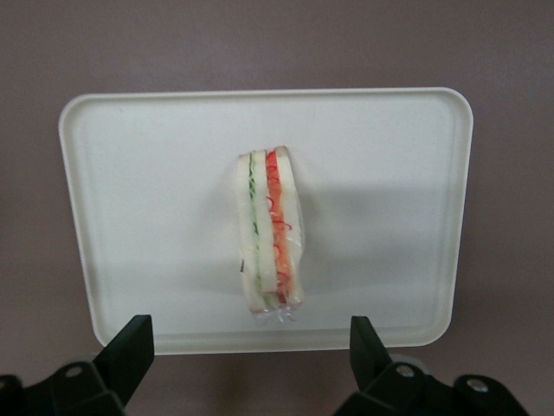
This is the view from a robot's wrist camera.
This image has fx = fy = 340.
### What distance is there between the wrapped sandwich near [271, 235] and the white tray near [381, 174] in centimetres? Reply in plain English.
The distance is about 13.3 cm.

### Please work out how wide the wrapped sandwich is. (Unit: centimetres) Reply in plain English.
Looks like 5.0 cm.

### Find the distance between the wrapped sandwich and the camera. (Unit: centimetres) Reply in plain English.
Roughly 26.5 cm.

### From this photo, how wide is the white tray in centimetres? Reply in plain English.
26.8 cm

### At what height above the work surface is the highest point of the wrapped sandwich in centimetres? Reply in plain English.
It reaches 10.5 cm.

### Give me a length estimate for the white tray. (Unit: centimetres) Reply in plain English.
Around 38.4 cm long.

